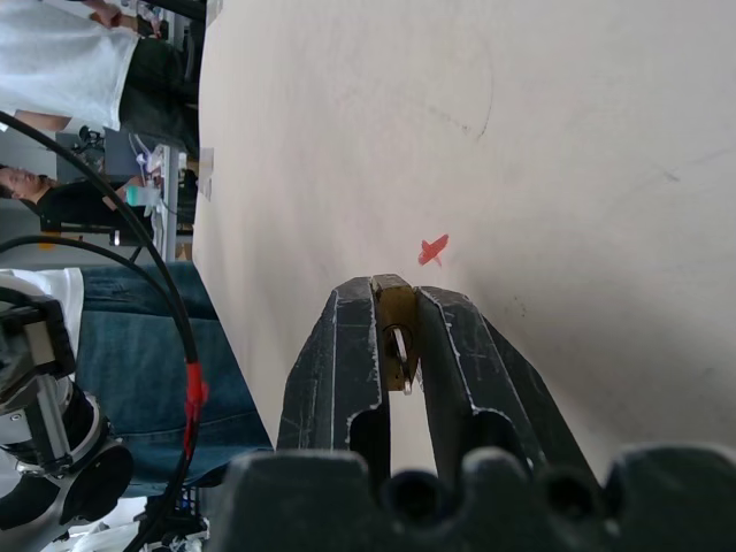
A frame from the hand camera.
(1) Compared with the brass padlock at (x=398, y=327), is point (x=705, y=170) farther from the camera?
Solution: no
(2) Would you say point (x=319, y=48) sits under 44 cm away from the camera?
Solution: yes
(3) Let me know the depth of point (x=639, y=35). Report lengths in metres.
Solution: roughly 0.081 m
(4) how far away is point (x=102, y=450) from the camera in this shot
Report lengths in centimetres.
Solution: roughly 33.4 cm
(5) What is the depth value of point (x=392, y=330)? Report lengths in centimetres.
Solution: roughly 10.9 cm
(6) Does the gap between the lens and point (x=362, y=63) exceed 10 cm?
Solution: yes
